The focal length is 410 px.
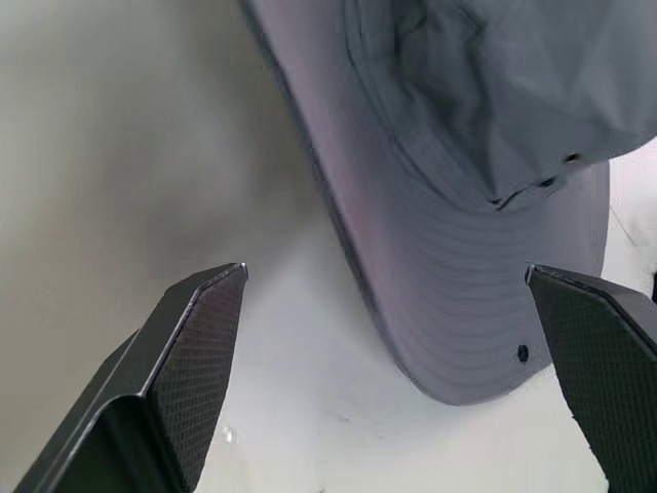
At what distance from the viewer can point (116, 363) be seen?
61mm

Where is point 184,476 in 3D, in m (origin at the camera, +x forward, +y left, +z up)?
(0.064, 0.022, -0.037)

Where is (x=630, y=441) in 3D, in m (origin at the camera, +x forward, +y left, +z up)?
(0.065, -0.050, -0.032)

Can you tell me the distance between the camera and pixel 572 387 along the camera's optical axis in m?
0.082

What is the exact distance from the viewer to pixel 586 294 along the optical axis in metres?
0.077

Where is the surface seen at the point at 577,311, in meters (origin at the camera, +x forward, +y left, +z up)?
(0.080, -0.051, -0.013)

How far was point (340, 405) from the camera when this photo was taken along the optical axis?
162 millimetres

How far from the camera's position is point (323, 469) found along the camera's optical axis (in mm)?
155

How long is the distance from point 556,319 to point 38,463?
9.6 cm

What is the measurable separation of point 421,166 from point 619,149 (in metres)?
0.076

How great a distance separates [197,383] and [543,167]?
0.522 ft

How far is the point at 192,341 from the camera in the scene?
68 millimetres

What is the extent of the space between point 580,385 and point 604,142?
11.7 cm

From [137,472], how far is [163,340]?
19 millimetres

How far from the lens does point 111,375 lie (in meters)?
0.059

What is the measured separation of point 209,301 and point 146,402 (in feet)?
0.078

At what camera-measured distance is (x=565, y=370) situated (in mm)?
86

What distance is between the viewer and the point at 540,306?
96mm
